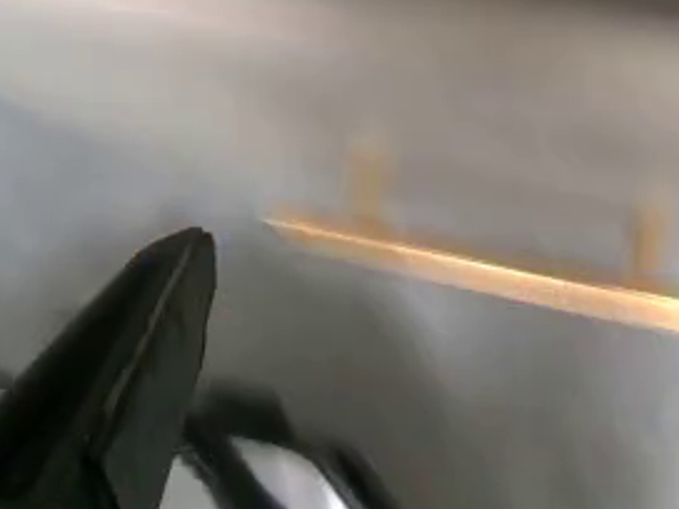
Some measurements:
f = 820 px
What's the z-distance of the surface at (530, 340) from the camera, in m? 0.658
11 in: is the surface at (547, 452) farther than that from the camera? yes
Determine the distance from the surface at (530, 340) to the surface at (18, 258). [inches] 18.2
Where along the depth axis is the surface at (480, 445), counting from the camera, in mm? 657
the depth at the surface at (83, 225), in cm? 77.4
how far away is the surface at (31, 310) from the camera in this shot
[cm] 78.0
